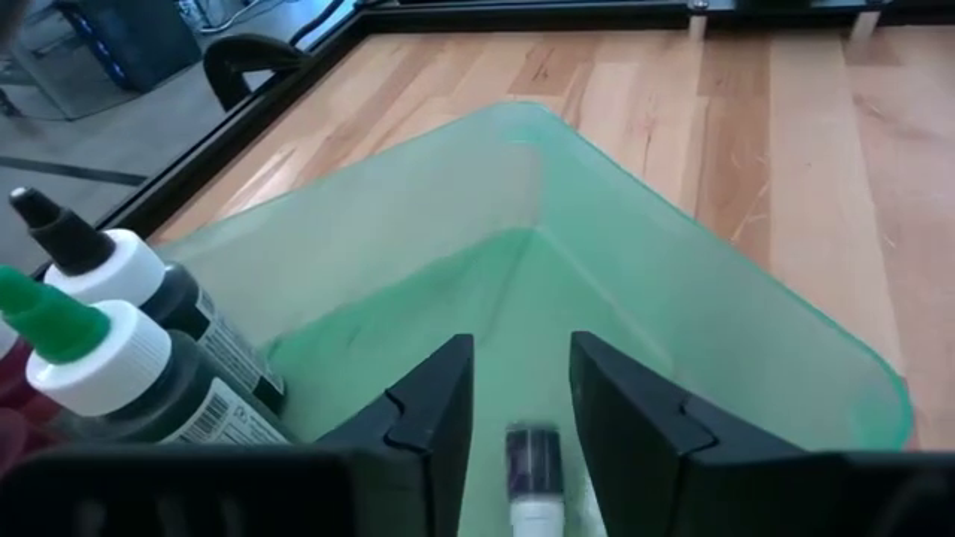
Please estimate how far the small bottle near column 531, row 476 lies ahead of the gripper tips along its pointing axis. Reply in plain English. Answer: The forward distance from the fingertips along the tool axis to the small bottle near column 531, row 476 is 2.6 cm.
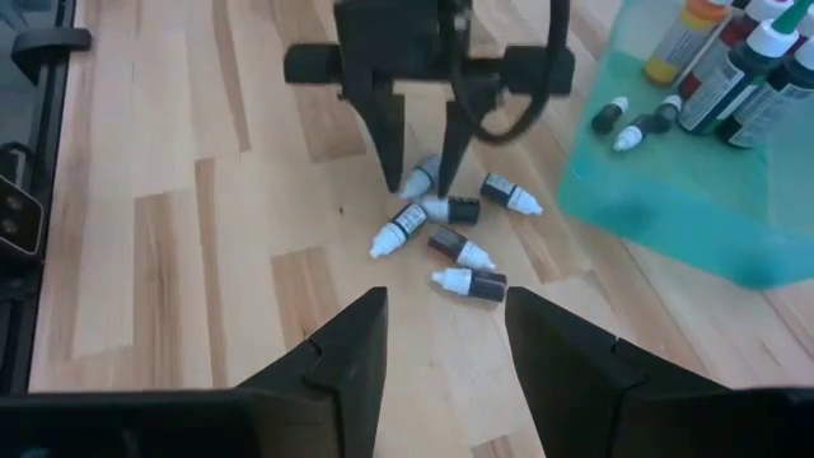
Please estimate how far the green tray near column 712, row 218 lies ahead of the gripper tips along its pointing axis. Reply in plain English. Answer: The forward distance from the fingertips along the tool axis to the green tray near column 712, row 218 is 15.0 cm.
